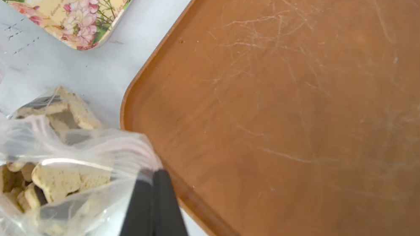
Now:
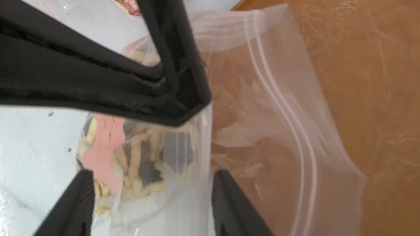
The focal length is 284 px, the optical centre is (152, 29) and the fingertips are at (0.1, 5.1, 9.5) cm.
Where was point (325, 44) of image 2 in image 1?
[303, 17]
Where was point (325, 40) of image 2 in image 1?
[302, 12]
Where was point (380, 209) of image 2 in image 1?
[403, 210]
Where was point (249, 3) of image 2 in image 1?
out of view
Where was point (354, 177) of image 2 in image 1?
[362, 176]
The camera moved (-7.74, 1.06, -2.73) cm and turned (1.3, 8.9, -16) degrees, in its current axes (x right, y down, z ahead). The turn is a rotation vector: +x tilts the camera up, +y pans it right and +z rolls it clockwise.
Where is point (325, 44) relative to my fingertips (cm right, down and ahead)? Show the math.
Same point in image 1: (303, 17)
Lens distortion: small
Corrected for the turn = (303, 17) rotated by (-1.3, -8.9, 16) degrees = (248, 57)
Parallax in x = 248 - 325 = -77 px
Pixels from centre = 248 - 152 = 96 px
Depth = (focal length · move right - pixels from centre · move ahead) / parallax = (284 · (-7.74) - 96 · (-2.73)) / (-77) = (-2198.16 - (-262.08)) / (-77) = -1936.08 / (-77) = 25.1 cm
Right of the camera = (x - centre x) · depth / focal length = (325 - 152) · 25.1 / 284 = 15.3 cm
Down from the camera = (y - centre y) · depth / focal length = (44 - 29) · 25.1 / 284 = 1.3 cm
From the fingertips = (right, down, depth) - fingertips = (15.3, 1.3, 25.1) - (0.1, 5.1, 9.5) = (15.2, -3.8, 15.6) cm
Between the fingers? no
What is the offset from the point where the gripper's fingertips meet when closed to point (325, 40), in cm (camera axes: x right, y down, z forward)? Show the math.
Same point in image 1: (302, 12)
Lens distortion: small
Corrected for the turn = (302, 12) rotated by (-1.3, -8.9, 16) degrees = (248, 53)
Parallax in x = 248 - 325 = -77 px
Pixels from centre = 248 - 152 = 96 px
Depth = (focal length · move right - pixels from centre · move ahead) / parallax = (284 · (-7.74) - 96 · (-2.73)) / (-77) = (-2198.16 - (-262.08)) / (-77) = -1936.08 / (-77) = 25.1 cm
Right of the camera = (x - centre x) · depth / focal length = (325 - 152) · 25.1 / 284 = 15.3 cm
Down from the camera = (y - centre y) · depth / focal length = (40 - 29) · 25.1 / 284 = 1.0 cm
From the fingertips = (right, down, depth) - fingertips = (15.3, 1.0, 25.1) - (0.1, 5.1, 9.5) = (15.2, -4.1, 15.6) cm
Between the fingers? no
